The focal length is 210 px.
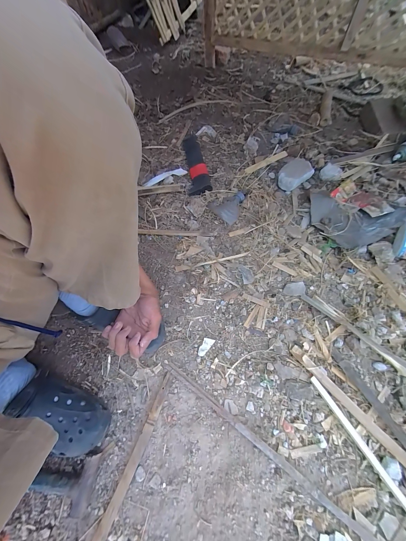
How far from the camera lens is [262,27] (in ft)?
3.124

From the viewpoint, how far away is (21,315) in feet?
1.075

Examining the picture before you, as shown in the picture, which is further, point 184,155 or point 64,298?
point 184,155

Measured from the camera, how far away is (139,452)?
0.401 metres

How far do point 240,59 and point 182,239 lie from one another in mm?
1100

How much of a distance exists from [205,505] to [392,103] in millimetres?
1370

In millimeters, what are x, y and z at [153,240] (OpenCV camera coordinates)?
(-149, -92, 627)

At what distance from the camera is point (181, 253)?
60.3cm

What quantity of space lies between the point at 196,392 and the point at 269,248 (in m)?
0.413

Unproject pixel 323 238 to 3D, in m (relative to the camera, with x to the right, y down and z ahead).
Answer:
(0.364, -0.096, 0.625)

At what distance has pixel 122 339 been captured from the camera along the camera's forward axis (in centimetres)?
40.0

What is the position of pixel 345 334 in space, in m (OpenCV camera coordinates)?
(0.339, 0.152, 0.493)

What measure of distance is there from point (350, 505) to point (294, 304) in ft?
1.218

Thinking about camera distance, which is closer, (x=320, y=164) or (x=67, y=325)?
(x=67, y=325)

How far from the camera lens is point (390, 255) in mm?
560

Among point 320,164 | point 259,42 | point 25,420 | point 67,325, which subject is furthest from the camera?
point 259,42

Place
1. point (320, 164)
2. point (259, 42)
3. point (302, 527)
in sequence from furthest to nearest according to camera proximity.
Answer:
point (259, 42), point (320, 164), point (302, 527)

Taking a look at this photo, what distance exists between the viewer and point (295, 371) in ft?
1.526

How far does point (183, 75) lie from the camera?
3.224 ft

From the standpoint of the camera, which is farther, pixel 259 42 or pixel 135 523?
pixel 259 42

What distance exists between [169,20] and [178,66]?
21.3 centimetres

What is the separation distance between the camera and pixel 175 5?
102.1 centimetres

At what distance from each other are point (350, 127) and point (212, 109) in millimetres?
571
